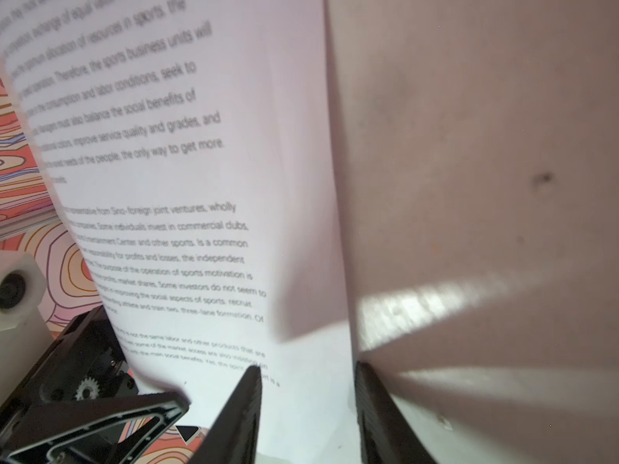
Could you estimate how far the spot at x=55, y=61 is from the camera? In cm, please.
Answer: About 8.3 centimeters
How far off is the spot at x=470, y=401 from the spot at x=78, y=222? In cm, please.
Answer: About 16.7 centimeters
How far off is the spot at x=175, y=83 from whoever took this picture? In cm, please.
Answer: About 7.0 centimeters
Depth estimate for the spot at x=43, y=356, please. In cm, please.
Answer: About 17.4 centimeters
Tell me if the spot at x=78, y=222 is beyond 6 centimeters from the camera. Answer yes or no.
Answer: Yes
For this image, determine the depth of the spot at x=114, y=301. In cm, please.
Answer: About 14.1 centimeters
